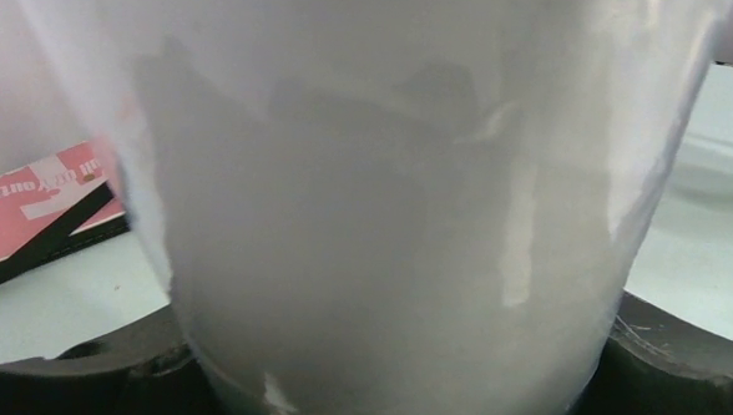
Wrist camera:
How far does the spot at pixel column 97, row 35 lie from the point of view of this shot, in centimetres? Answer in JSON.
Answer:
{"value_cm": 5.1}
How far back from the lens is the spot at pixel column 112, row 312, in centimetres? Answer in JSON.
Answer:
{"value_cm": 46.6}
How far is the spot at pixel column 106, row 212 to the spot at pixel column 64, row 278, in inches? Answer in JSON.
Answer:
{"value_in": 2.9}
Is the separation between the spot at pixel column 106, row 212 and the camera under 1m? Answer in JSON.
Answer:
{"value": true}
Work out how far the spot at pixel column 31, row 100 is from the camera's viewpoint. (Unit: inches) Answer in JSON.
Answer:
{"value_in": 25.5}
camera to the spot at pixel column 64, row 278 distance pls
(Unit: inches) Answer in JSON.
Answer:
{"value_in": 19.9}
